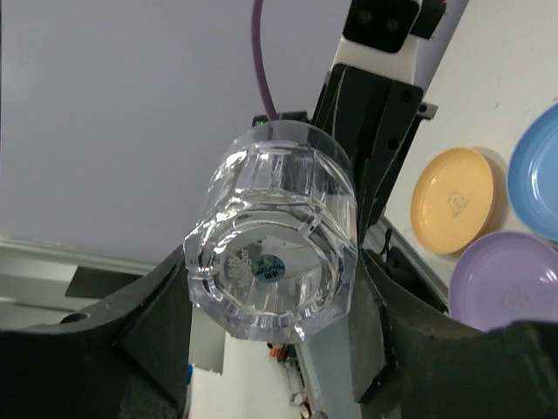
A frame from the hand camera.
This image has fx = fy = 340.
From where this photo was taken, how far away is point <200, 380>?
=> 2.494m.
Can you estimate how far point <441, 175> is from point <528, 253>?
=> 0.238m.
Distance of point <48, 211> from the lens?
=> 0.802m.
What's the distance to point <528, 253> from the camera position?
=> 0.476m.
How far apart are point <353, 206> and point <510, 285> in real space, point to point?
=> 0.464m.
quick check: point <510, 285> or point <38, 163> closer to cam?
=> Point <510, 285>.
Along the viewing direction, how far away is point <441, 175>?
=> 0.673m.
